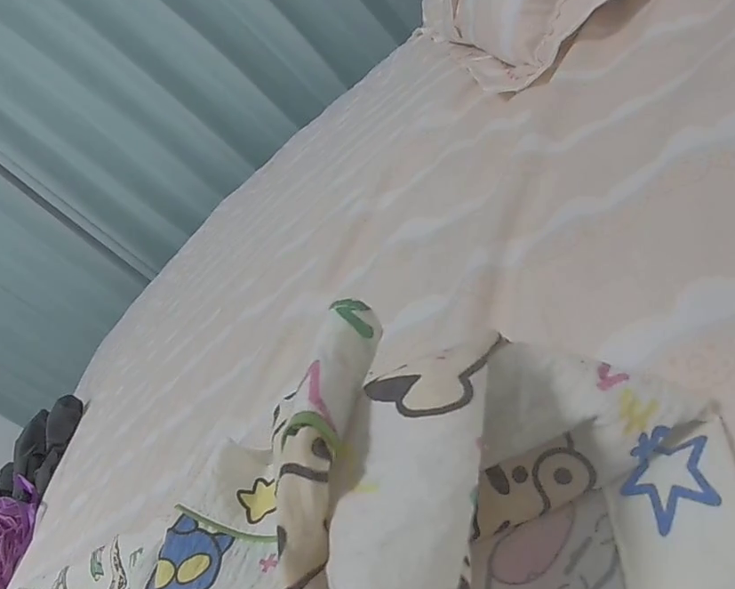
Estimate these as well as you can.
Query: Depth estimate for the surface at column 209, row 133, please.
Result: 154.4 cm
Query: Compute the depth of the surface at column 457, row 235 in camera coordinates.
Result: 23.7 cm
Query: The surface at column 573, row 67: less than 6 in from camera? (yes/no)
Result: no
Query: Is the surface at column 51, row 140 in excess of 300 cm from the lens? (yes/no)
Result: no
